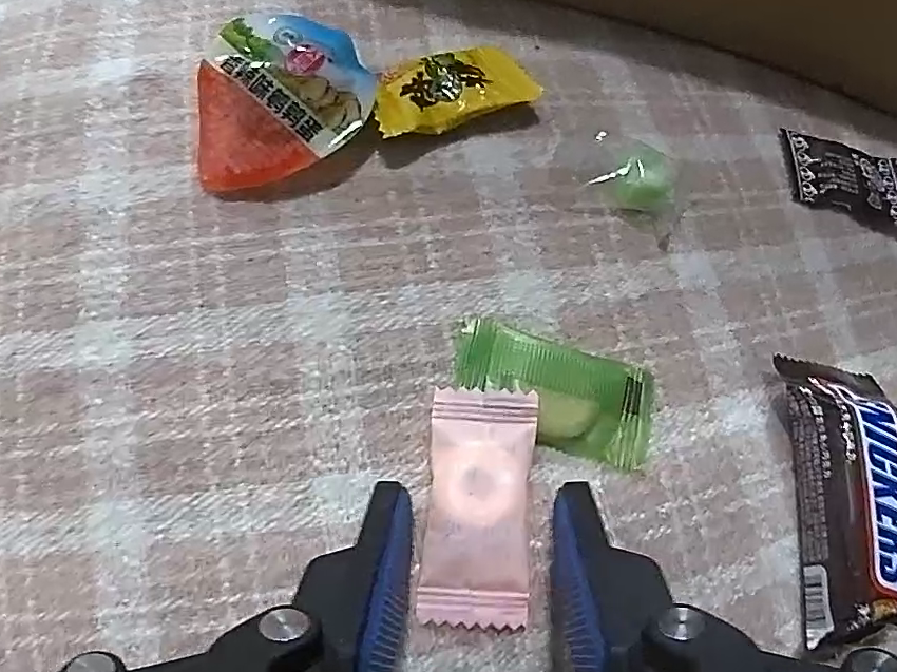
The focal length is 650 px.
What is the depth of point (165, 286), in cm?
13.0
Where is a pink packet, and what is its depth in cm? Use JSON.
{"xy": [474, 558], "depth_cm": 12.2}
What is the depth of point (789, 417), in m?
0.156
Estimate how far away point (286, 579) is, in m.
0.115
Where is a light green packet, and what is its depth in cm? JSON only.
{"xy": [597, 401], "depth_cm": 14.3}
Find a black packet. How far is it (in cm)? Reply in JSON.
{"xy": [838, 416], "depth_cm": 13.9}
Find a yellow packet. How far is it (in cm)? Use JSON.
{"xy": [439, 92], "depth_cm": 15.4}
